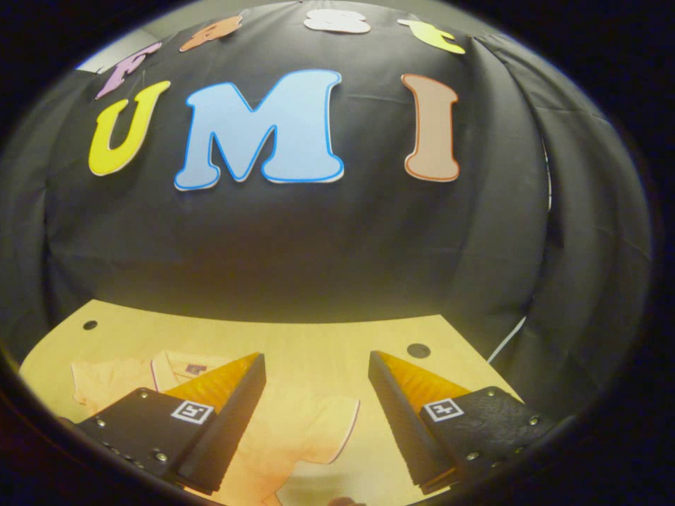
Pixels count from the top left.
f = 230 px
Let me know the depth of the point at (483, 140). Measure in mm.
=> around 441mm
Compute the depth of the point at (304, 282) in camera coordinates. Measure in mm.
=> around 505mm
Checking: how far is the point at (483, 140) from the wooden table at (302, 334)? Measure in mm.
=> around 744mm
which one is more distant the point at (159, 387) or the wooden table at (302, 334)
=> the wooden table at (302, 334)
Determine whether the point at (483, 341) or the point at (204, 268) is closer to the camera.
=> the point at (204, 268)
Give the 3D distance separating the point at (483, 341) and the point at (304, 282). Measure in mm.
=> around 639mm
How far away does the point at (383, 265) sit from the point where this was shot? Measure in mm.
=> around 524mm
